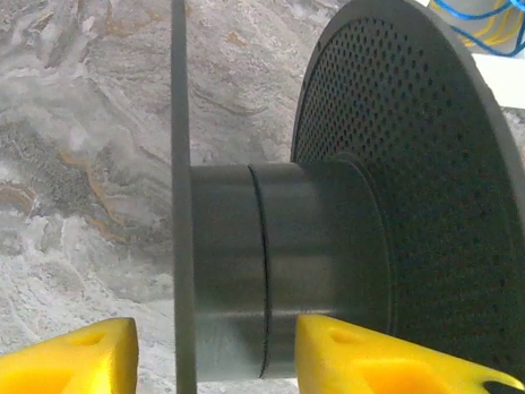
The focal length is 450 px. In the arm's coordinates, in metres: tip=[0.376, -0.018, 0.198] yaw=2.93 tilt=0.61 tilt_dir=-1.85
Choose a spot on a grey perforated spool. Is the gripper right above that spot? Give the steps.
Grey perforated spool: at (293, 253)
Going straight down, the gripper lands at: (210, 323)
Offset right in the picture ≈ 0.021 m
Offset up in the picture ≈ 0.018 m
Picture right, in the arm's axes = (cos(yaw), sin(yaw)) = (cos(2.93), sin(2.93)) = (-0.978, 0.210)
Picture up, in the arm's axes = (-sin(yaw), cos(yaw)) = (-0.210, -0.978)
Move = offset right * picture right + offset up * picture up = 0.021 * (-0.978, 0.210) + 0.018 * (-0.210, -0.978) = (-0.024, -0.013) m
New position = tip + move = (0.376, -0.018) + (-0.024, -0.013) = (0.352, -0.031) m
Distance to move = sqrt((-0.024)^2 + (-0.013)^2) = 0.027 m
Lined up (within 0.02 m)? 0.027 >= 0.02, so no
